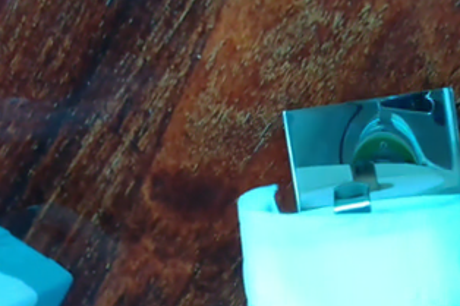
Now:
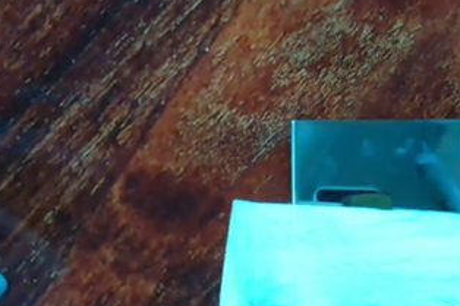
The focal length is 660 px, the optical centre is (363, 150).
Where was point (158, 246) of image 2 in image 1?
[188, 233]
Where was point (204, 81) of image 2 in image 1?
[201, 85]
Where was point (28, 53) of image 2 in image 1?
[50, 81]
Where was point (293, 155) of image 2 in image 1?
[289, 142]
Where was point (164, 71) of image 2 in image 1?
[166, 81]
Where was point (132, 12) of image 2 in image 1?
[129, 32]
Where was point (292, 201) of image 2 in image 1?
[293, 183]
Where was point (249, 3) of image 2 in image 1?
[229, 8]
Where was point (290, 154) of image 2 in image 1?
[286, 141]
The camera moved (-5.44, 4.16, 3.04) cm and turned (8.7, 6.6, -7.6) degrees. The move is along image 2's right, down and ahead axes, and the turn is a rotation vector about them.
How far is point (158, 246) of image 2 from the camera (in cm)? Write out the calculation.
Match in image 1: (188, 233)
Lens distortion: small
Without the rotation = (188, 233) rotated by (-8.7, -6.6, 7.6) degrees = (80, 312)
Shift in x = 80 - 158 = -78 px
Pixels from centre = 80 - 363 = -283 px
Depth = (focal length * move right - pixels from centre * move ahead) / shift = (660 * (-5.44) - (-283) * 3.04) / (-78) = (-3590.4 - (-860.32)) / (-78) = -2730.08 / (-78) = 35.0 cm
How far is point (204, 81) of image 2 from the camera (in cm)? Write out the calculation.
Match in image 1: (201, 85)
Lens distortion: small
Without the rotation = (201, 85) rotated by (-8.7, -6.6, 7.6) degrees = (123, 158)
Shift in x = 123 - 204 = -81 px
Pixels from centre = 123 - 363 = -240 px
Depth = (focal length * move right - pixels from centre * move ahead) / shift = (660 * (-5.44) - (-240) * 3.04) / (-81) = (-3590.4 - (-729.6)) / (-81) = -2860.8 / (-81) = 35.3 cm
